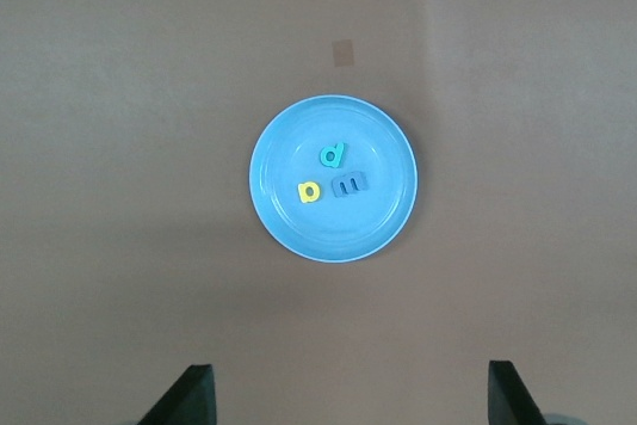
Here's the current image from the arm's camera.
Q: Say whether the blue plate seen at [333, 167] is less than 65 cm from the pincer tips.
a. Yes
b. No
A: a
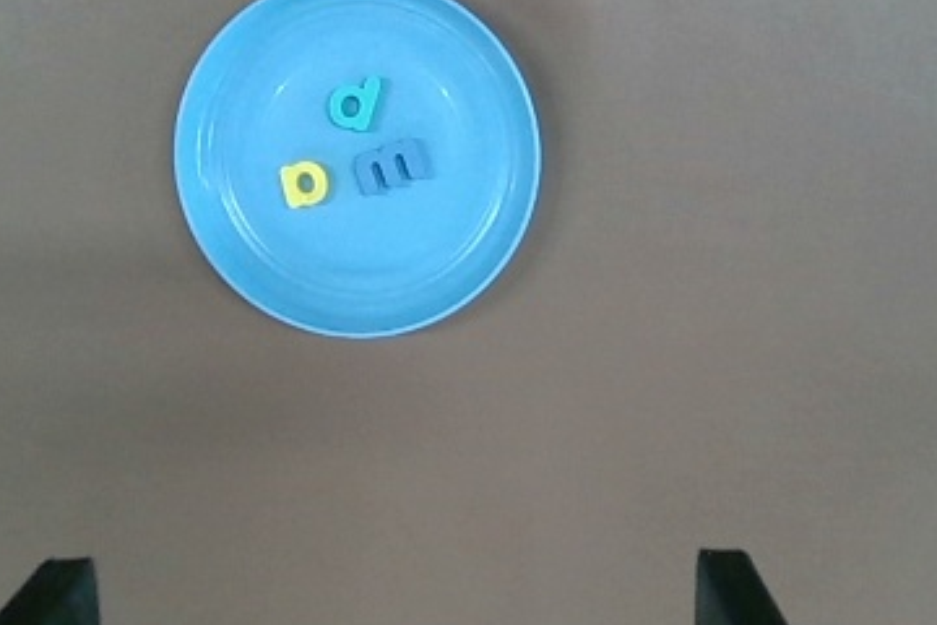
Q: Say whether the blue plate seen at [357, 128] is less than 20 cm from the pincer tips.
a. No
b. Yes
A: a
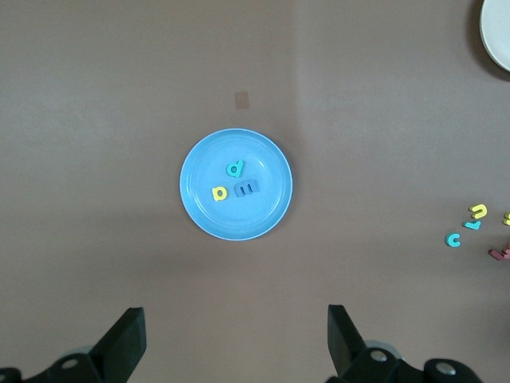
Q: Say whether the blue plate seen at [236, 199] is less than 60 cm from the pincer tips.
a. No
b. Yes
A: b
